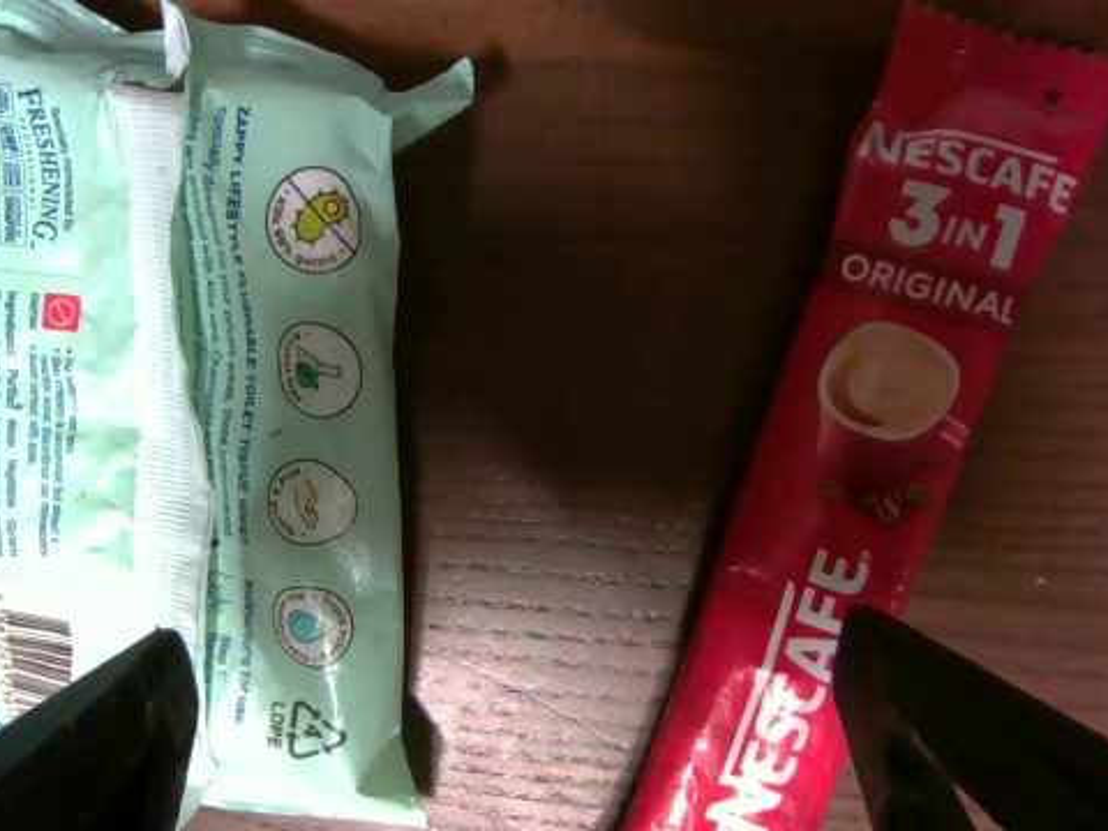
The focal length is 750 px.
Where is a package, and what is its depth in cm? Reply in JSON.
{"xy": [993, 111], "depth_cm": 10.2}
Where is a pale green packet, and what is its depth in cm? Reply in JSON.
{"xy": [79, 492], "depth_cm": 11.0}
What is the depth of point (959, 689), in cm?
7.1
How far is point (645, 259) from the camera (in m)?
0.119
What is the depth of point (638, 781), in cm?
12.8
